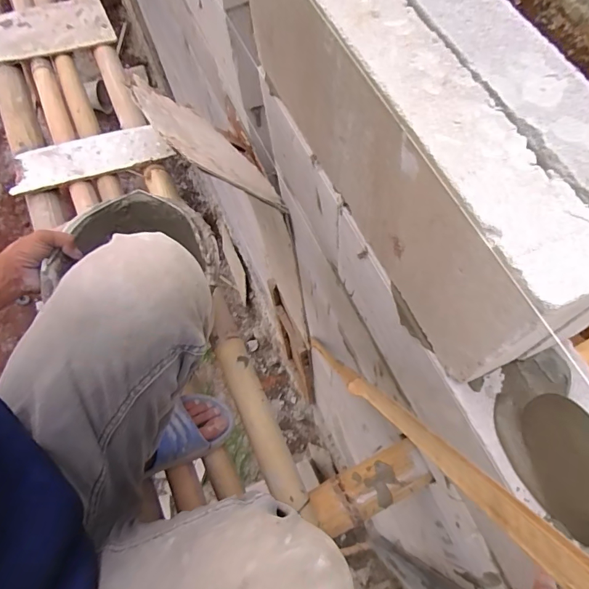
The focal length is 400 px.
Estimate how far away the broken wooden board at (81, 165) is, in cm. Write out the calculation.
Endpoints: (9, 191), (175, 153)
Physical size ≈ 40.2 cm
Apparent size = √((175 − 9)² + (191 − 153)²) = 170 px
Distance = focal length × physical size ÷ apparent size = 400 × 40.2 ÷ 170 = 94.6 cm
